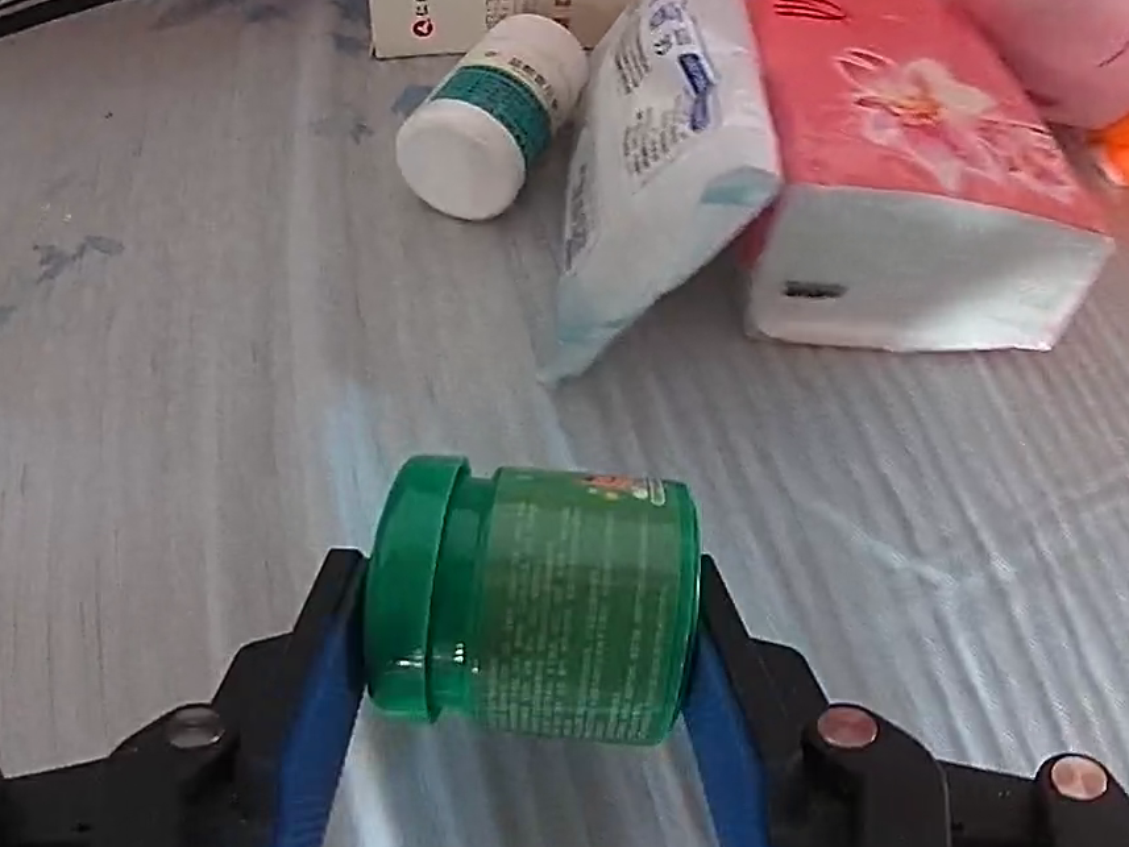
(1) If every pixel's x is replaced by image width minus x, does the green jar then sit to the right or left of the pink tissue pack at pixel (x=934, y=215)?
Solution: right
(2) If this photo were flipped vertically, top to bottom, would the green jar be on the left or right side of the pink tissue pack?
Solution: left
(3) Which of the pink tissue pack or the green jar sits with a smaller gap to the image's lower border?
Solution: the green jar
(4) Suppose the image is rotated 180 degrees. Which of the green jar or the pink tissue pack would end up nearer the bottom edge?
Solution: the pink tissue pack
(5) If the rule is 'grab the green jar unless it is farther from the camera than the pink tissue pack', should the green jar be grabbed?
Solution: yes
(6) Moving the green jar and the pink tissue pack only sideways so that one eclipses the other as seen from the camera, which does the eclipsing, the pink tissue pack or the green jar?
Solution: the green jar
